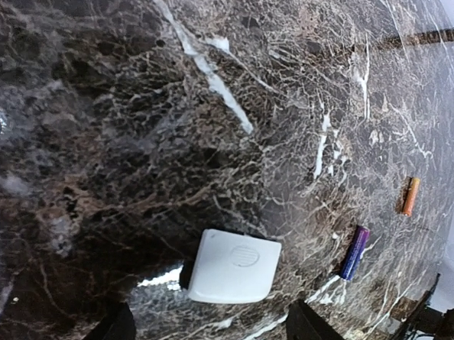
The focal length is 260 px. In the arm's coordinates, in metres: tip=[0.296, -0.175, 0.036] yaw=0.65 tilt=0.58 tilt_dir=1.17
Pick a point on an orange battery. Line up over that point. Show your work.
Orange battery: pixel (414, 182)
Going straight down, the gripper lands at: (191, 294)
Offset right in the image ≈ 0.264 m
Offset up in the image ≈ 0.023 m
Image right, in the arm's axes = (cos(yaw), sin(yaw)) = (cos(0.65), sin(0.65)) = (0.796, 0.605)
Image up, in the arm's axes = (-sin(yaw), cos(yaw)) = (-0.605, 0.796)
Move = offset right × image right + offset up × image up = 0.264 × (0.796, 0.605) + 0.023 × (-0.605, 0.796) = (0.196, 0.178) m
New position = tip + move = (0.296, -0.175) + (0.196, 0.178) = (0.492, 0.003) m
Distance to move = √(0.196² + 0.178²) = 0.265 m
Lined up before the move (within 0.02 m)? 0.265 ≥ 0.02, so no
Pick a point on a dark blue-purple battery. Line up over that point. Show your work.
Dark blue-purple battery: pixel (361, 234)
Going straight down, the gripper lands at: (191, 294)
Offset right in the image ≈ 0.139 m
Offset up in the image ≈ -0.004 m
Image right, in the arm's axes = (cos(yaw), sin(yaw)) = (cos(0.65), sin(0.65)) = (0.796, 0.605)
Image up, in the arm's axes = (-sin(yaw), cos(yaw)) = (-0.605, 0.796)
Move = offset right × image right + offset up × image up = 0.139 × (0.796, 0.605) + (-0.004) × (-0.605, 0.796) = (0.113, 0.081) m
New position = tip + move = (0.296, -0.175) + (0.113, 0.081) = (0.409, -0.094) m
Distance to move = √(0.113² + 0.081²) = 0.139 m
Lined up before the move (within 0.02 m)? 0.139 ≥ 0.02, so no
